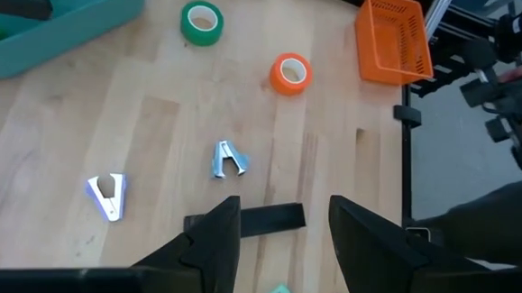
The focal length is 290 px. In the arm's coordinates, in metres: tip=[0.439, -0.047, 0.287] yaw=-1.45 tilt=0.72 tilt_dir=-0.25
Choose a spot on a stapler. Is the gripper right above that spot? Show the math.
Stapler: at (269, 218)
Where the gripper would land: (195, 236)
Gap right in the picture ≈ 0.080 m
Gap up in the picture ≈ 0.020 m
Picture right, in the arm's axes = (cos(yaw), sin(yaw)) = (cos(-1.45), sin(-1.45)) = (0.121, -0.993)
Picture up, in the arm's axes = (-sin(yaw), cos(yaw)) = (0.993, 0.121)
Move = gap right × picture right + gap up × picture up = 0.080 × (0.121, -0.993) + 0.020 × (0.993, 0.121) = (0.030, -0.077) m
Target = tip + move = (0.439, -0.047) + (0.030, -0.077) = (0.469, -0.124) m
Length of the move = √(0.030² + (-0.077)²) = 0.083 m
Lined up (within 0.02 m)? 0.083 ≥ 0.02, so no
